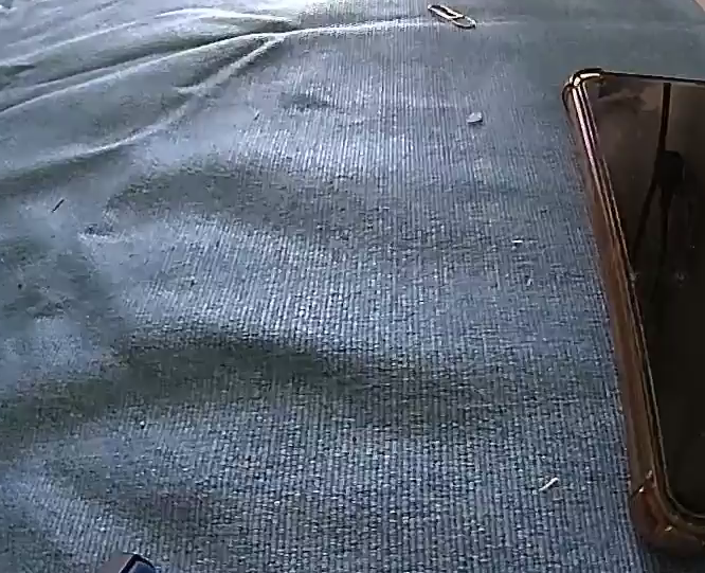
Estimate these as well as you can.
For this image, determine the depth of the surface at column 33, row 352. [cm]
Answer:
15.1cm
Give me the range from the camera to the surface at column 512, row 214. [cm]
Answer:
16.4cm
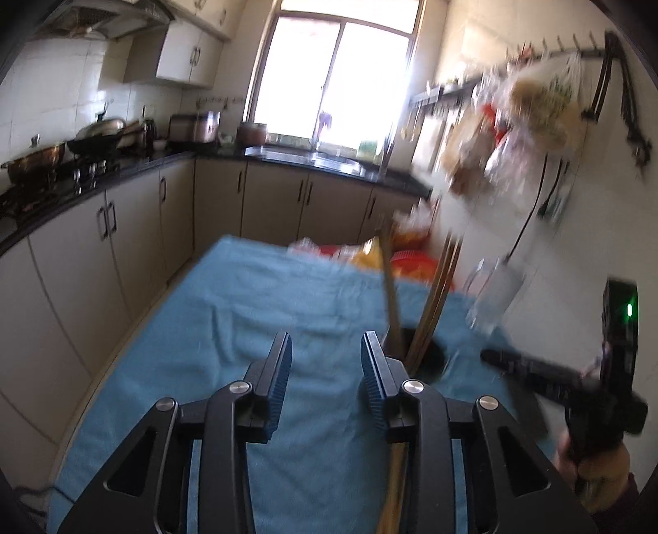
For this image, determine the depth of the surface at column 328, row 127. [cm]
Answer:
154.0cm
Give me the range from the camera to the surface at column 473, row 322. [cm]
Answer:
49.9cm
